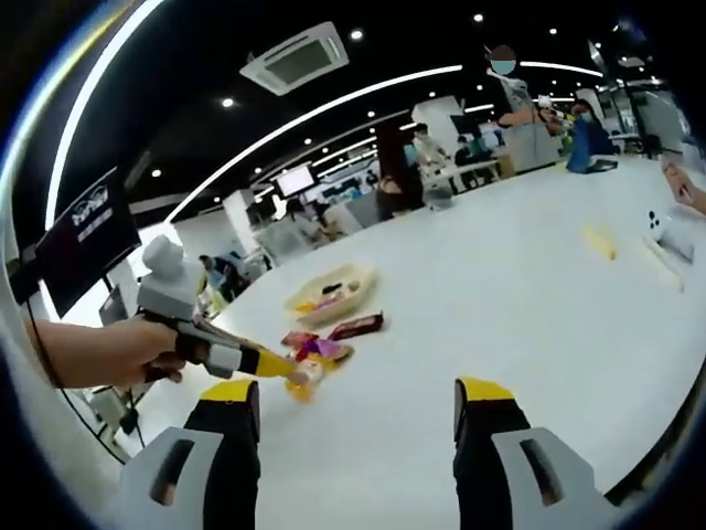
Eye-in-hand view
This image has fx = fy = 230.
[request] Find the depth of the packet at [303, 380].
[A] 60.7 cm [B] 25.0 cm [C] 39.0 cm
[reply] [B]
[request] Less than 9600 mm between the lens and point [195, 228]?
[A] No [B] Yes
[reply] [B]
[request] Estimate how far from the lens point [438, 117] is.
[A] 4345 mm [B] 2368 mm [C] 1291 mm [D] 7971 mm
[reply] [A]
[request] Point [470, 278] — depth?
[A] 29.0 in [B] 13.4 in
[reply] [B]
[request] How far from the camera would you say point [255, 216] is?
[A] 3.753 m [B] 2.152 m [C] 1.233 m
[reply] [A]
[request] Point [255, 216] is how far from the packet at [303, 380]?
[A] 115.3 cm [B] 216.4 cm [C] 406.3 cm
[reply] [C]
